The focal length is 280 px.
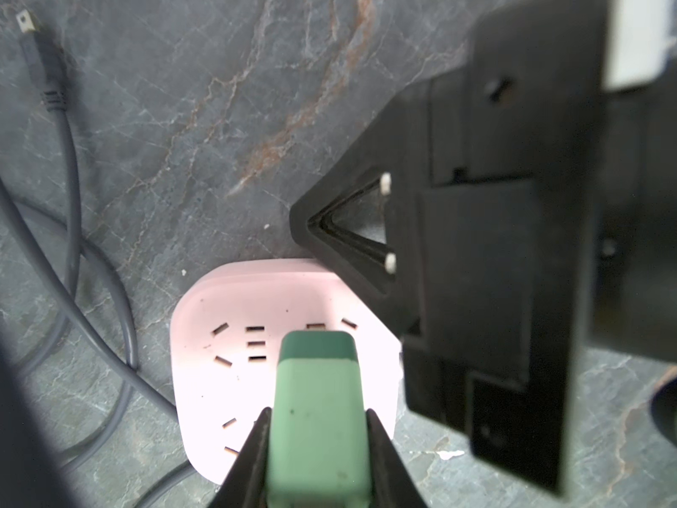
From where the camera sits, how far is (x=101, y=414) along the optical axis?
0.477 ft

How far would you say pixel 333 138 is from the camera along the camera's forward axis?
0.439 ft

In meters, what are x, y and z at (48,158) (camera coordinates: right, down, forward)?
(-0.131, -0.040, 0.120)

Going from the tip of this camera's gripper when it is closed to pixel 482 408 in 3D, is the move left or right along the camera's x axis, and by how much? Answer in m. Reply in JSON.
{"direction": "right", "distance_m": 0.029}

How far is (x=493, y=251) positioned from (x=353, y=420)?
5.8 centimetres

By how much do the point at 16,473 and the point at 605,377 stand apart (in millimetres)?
343

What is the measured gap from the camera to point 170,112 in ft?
0.403

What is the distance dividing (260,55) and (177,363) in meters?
0.129

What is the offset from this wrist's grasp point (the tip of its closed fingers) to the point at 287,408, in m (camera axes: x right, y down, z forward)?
(-0.007, -0.012, -0.019)

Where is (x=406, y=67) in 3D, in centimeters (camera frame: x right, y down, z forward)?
(3.0, -7.9, 13.2)

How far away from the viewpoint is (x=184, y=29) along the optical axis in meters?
0.118

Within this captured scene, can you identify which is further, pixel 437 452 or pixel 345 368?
pixel 437 452

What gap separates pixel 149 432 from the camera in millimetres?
151

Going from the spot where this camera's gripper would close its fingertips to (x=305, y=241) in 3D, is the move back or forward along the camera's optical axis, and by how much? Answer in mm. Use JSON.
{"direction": "forward", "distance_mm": 28}

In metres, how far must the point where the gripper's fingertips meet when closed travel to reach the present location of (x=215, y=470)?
0.072

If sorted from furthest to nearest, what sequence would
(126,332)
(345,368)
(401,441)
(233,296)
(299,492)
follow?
(401,441), (126,332), (233,296), (345,368), (299,492)

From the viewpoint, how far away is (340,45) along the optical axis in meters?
0.127

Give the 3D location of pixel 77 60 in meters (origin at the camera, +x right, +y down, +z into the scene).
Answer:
(-0.112, -0.078, 0.114)

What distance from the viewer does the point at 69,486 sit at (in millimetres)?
151

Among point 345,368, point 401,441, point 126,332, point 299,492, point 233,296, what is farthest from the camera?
point 401,441

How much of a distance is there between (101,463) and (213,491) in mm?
65

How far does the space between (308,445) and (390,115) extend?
0.080 meters

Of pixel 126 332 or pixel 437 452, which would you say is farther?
pixel 437 452

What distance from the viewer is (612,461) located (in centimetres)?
19.2

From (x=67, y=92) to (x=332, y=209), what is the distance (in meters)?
0.126

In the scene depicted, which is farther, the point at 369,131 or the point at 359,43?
the point at 359,43

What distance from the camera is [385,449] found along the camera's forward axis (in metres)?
0.074
